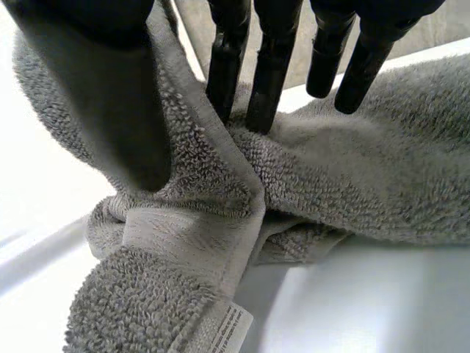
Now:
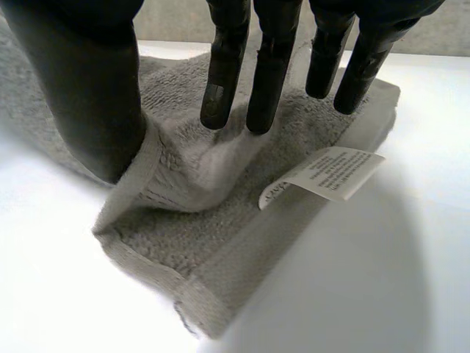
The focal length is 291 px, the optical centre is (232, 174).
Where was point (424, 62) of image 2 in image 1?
out of view
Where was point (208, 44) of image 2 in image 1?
hidden
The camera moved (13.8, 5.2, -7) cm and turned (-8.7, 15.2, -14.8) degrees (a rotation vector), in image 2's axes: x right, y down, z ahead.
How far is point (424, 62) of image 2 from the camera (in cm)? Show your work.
Match in image 1: out of view, so can't triangulate
Estimated depth ≈ 49.1 cm
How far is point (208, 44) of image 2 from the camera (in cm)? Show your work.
Match in image 1: hidden, so can't triangulate
Estimated depth ≈ 75.0 cm
